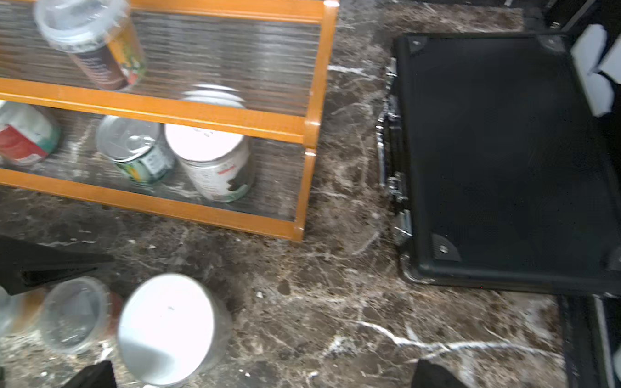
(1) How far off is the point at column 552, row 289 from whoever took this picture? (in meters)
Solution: 0.339 m
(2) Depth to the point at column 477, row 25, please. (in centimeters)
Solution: 53.1 cm
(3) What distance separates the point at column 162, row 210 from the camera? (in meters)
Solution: 0.358 m
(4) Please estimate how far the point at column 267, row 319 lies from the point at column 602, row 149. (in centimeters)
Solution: 39.4 cm
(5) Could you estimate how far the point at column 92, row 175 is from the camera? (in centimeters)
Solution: 39.1 cm
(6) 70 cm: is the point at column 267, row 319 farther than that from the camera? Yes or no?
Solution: no
